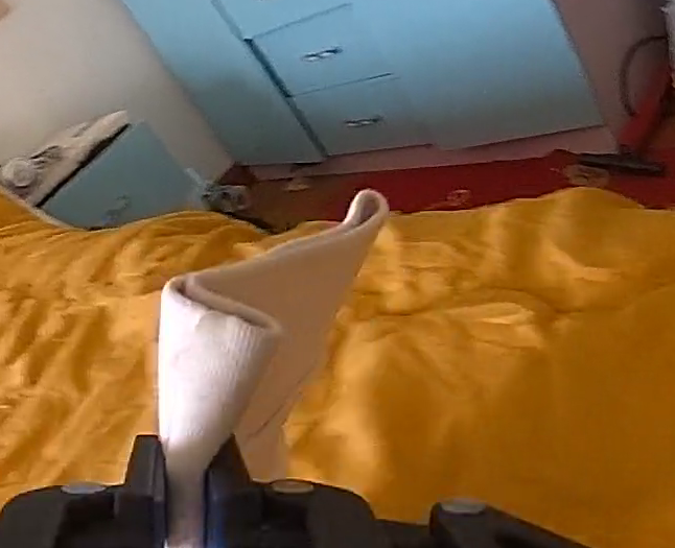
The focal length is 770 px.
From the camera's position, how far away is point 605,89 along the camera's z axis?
134.5 centimetres

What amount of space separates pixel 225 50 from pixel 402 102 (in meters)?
0.50

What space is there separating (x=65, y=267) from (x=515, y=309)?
57.9 centimetres

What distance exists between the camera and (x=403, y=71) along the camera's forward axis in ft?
5.11

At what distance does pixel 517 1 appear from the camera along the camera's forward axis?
1.27 meters

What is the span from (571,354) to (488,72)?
119.9cm

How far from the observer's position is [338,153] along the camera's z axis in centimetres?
193.3

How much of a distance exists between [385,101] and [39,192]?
30.04 inches

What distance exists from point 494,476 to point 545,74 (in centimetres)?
119.6

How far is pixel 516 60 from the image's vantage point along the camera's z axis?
137.1cm

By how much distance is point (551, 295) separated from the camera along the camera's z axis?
0.36 meters

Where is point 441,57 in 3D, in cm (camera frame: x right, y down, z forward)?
(21.1, -41.4, 146.5)

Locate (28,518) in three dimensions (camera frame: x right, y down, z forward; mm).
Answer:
(-35, 29, 83)

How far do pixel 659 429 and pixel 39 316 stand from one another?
61.3 cm

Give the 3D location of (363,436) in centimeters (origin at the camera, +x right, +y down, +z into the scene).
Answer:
(1.2, 7.0, 33.4)

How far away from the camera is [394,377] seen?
0.35 meters

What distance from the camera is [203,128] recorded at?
2168 millimetres

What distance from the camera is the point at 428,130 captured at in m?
1.65
